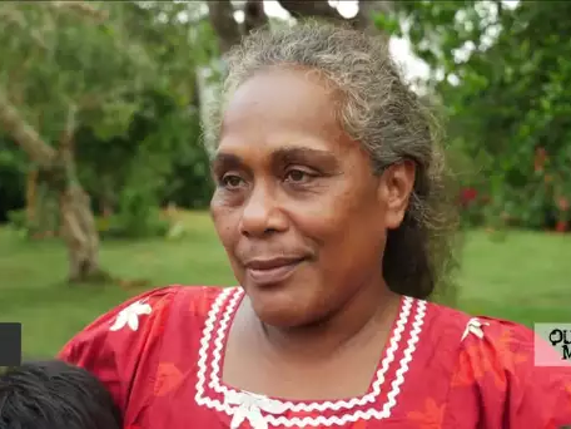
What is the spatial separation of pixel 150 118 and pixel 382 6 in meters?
9.59

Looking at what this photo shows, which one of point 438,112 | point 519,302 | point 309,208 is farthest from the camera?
point 519,302

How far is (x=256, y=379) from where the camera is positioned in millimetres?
1302

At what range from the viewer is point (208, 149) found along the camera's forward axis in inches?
56.7

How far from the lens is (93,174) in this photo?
14075 mm

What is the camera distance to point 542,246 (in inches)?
459

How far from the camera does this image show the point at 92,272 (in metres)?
9.39

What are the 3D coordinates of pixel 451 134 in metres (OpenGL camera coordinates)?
(0.36, 0.17, -2.00)

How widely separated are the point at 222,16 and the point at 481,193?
63.0 inches

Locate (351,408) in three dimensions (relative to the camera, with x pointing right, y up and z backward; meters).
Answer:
(0.09, -0.26, -1.22)

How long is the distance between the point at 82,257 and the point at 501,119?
5953 millimetres

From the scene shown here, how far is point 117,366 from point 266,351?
236mm

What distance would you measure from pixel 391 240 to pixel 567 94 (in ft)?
10.2

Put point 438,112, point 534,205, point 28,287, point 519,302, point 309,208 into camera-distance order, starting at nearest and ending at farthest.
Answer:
point 309,208 → point 438,112 → point 534,205 → point 519,302 → point 28,287

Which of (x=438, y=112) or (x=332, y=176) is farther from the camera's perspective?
(x=438, y=112)

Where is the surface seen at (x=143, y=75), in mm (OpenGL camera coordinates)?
(-1484, 1444, -9631)

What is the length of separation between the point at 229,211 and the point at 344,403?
299 millimetres

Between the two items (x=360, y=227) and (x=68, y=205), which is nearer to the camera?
(x=360, y=227)

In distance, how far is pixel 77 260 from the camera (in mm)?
9397

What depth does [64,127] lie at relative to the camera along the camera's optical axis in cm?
938

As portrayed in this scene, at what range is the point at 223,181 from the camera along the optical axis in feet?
4.15

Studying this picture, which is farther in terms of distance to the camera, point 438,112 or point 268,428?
point 438,112

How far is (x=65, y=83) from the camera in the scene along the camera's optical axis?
9.48 metres
